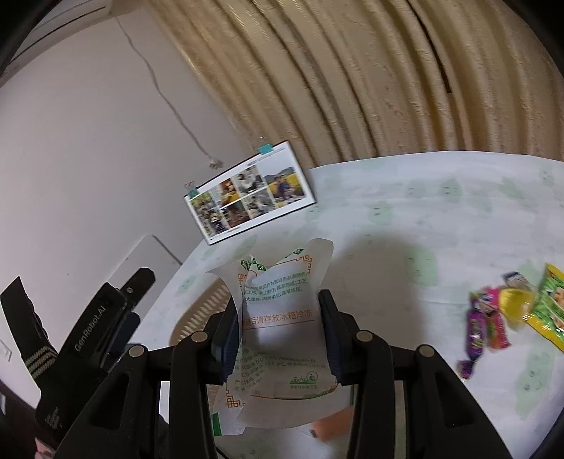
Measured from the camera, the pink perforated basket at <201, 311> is 264 millimetres away.
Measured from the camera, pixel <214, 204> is 489 millimetres away.
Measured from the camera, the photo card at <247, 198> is 467 millimetres away.
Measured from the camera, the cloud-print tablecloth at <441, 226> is 241 millimetres away.
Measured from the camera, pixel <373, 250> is 280 millimetres away.
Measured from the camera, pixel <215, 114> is 1003 millimetres away.
